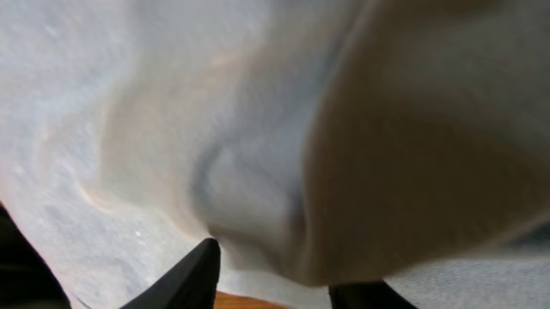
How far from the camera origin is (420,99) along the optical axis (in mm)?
70

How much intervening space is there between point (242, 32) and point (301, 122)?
3.0 cm

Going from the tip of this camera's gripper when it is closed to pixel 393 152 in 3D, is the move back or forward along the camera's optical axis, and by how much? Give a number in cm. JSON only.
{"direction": "back", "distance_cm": 1.8}

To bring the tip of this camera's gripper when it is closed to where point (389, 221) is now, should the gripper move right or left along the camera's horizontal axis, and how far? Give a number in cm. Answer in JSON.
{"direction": "right", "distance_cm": 3.6}

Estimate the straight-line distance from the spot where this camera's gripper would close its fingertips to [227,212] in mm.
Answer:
25

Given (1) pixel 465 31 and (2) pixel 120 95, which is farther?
(2) pixel 120 95

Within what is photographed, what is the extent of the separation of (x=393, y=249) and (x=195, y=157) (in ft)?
0.248

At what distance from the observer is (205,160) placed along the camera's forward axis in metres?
0.103

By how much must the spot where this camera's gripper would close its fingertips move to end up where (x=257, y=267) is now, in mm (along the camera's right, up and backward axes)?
(-7, -13, -20)

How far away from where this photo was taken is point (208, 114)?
9.3cm

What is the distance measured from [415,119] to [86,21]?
11.1 centimetres

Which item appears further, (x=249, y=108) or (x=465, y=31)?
(x=249, y=108)

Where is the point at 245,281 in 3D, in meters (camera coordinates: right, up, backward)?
(-0.014, -0.055, -0.122)

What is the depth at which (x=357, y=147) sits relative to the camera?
0.263 feet

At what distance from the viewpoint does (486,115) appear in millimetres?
66

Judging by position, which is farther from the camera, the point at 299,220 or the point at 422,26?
the point at 299,220

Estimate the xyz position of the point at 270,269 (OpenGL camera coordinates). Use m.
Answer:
(-0.003, -0.047, -0.114)

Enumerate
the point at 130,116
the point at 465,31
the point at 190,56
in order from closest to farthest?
the point at 465,31 < the point at 190,56 < the point at 130,116

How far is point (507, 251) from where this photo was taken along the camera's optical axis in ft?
0.253

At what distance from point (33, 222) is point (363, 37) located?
6.11 inches

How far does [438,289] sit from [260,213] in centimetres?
6.4

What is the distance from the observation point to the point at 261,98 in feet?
0.271

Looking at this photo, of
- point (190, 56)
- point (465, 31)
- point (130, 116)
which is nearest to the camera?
point (465, 31)

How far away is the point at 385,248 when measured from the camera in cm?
9.1

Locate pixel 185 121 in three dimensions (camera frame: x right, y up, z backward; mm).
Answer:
(-32, 12, -98)

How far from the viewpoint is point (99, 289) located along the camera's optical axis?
0.139 meters
